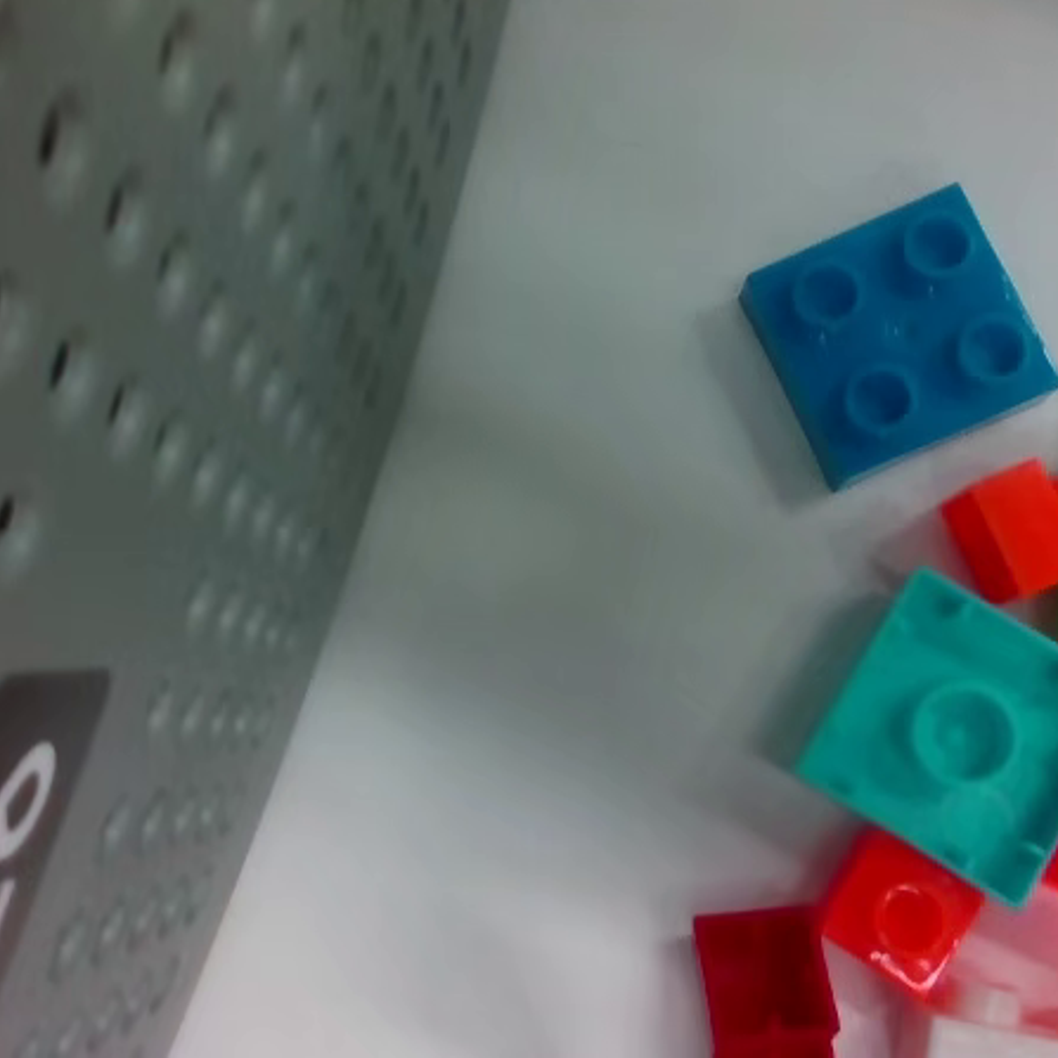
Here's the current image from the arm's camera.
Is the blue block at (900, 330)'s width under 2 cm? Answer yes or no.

No

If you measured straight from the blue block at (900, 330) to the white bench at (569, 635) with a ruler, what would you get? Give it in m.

I get 0.059 m.

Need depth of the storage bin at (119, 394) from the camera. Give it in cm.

Its depth is about 9.4 cm.

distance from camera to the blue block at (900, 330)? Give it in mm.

190 mm.

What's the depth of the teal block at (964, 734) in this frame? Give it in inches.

Roughly 7.2 in.

